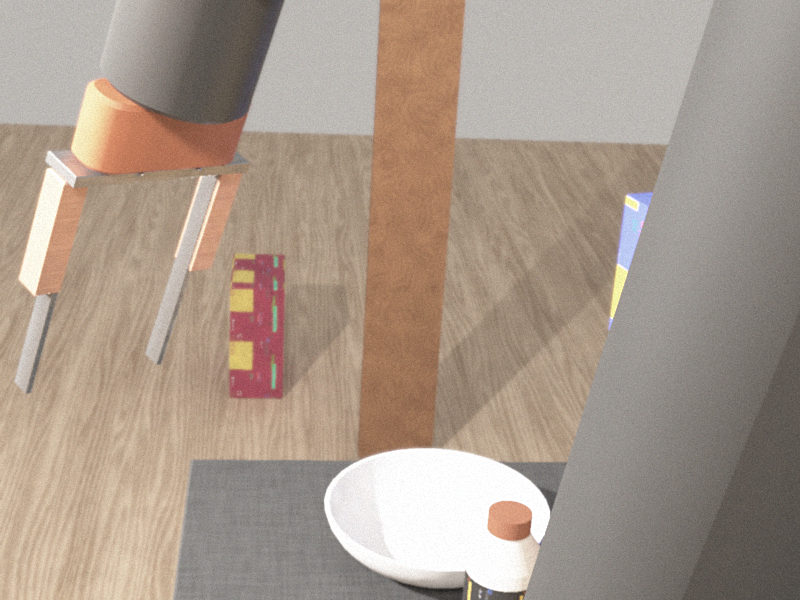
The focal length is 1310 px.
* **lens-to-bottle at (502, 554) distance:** 0.86 meters
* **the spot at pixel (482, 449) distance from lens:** 3.04 meters
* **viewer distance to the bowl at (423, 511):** 1.05 meters
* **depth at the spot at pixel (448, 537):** 1.02 meters
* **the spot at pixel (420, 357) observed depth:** 2.88 meters
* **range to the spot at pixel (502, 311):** 3.79 meters
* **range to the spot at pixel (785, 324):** 0.28 meters
